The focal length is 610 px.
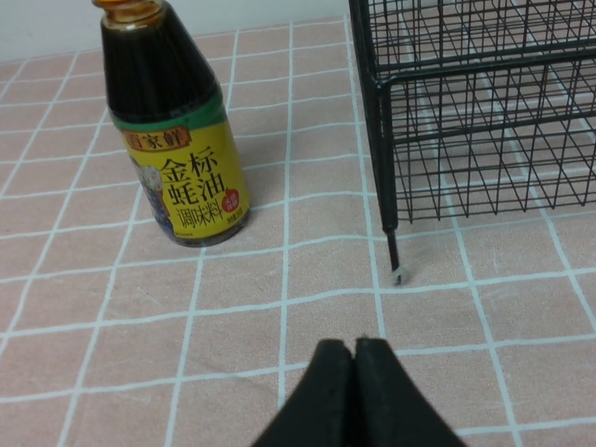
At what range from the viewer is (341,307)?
1.054 feet

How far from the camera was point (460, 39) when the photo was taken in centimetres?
49.9

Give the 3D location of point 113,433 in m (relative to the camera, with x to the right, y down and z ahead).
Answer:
(-0.083, 0.095, 0.286)

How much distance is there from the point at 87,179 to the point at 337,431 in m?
0.40

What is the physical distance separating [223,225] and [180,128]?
0.236ft

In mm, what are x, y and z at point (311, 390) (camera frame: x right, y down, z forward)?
(2, 25, 93)

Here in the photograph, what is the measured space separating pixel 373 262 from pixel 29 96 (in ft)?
1.22

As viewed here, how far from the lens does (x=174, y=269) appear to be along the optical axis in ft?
1.19

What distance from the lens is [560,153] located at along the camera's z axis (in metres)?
0.39

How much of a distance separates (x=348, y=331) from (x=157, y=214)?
134 mm

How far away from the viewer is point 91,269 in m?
0.37

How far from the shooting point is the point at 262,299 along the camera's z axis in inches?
13.19

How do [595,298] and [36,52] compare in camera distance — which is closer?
[595,298]

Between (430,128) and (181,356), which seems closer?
(181,356)

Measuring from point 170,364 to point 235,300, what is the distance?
4.9 cm

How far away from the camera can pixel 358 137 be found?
0.44 m

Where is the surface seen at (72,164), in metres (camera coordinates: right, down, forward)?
(-0.164, -0.043, 0.464)

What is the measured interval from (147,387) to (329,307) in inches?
3.85

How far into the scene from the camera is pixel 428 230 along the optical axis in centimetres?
35.4

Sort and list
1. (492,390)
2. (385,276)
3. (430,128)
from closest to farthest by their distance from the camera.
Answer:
(492,390), (385,276), (430,128)

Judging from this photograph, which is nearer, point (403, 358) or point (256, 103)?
point (403, 358)

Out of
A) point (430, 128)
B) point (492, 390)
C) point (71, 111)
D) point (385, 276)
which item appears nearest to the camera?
point (492, 390)

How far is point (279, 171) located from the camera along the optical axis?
1.380 feet
